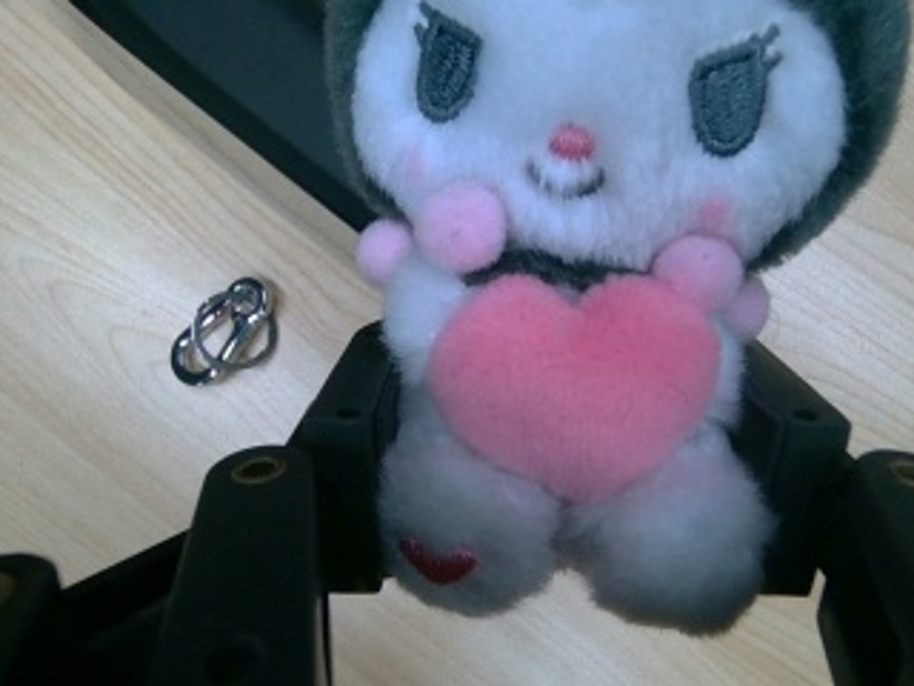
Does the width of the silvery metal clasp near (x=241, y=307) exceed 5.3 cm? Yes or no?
no
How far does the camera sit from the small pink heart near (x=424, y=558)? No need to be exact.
8 cm
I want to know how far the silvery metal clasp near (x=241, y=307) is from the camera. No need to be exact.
23 cm
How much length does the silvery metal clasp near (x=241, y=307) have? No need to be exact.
4 cm
